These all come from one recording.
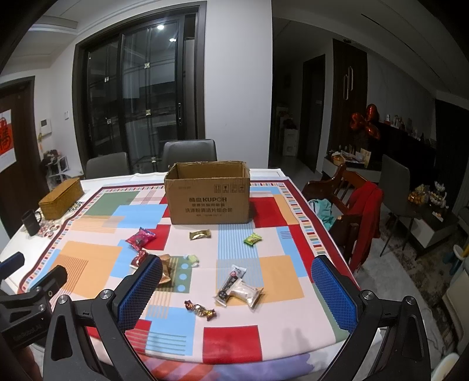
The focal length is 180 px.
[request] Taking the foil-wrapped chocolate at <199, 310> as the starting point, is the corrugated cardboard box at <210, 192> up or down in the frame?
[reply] up
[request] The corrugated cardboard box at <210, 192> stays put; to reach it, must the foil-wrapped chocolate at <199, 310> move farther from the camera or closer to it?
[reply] farther
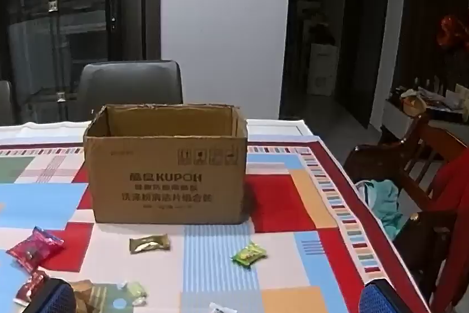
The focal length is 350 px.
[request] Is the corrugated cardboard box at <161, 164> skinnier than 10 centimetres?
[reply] no
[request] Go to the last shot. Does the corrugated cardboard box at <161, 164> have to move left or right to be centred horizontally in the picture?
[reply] right
